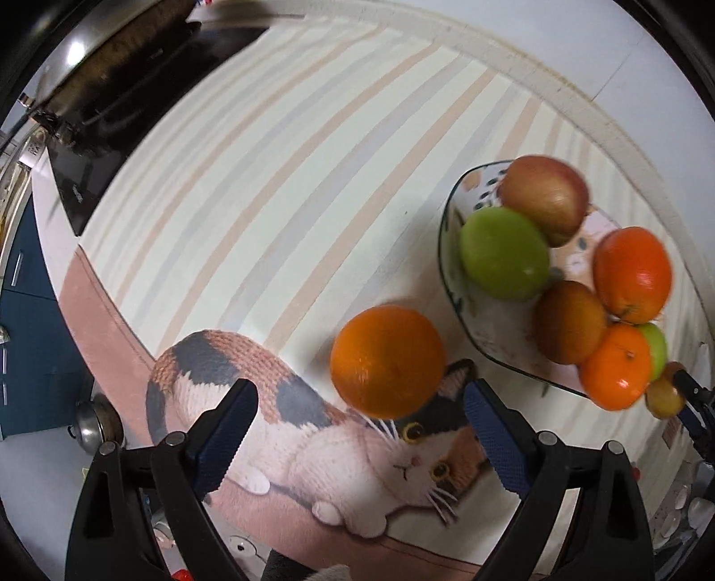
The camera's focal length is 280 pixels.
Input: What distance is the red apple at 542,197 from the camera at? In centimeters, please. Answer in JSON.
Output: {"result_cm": 12.8}
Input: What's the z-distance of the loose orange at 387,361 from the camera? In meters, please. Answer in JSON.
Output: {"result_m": 0.128}
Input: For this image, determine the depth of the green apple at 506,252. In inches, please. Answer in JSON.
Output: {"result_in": 5.1}
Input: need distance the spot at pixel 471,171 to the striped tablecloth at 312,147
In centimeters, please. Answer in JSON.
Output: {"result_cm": 12.9}
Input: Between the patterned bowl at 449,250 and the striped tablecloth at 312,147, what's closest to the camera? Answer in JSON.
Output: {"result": "patterned bowl"}
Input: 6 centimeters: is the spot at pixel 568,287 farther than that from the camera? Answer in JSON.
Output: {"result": true}
